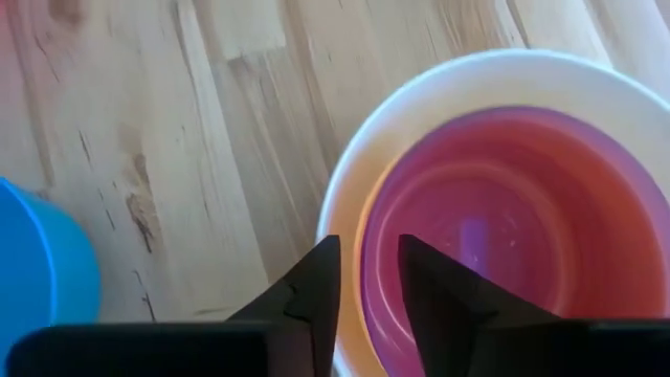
How far in front of the end effector tip, along its axis, is the blue bowl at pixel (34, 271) (centimetres)? Answer: 3.9 centimetres
What's the planar correction from the current tool axis to the blue bowl (centimetres)? Answer: Left by 15.6 centimetres, down by 3.6 centimetres
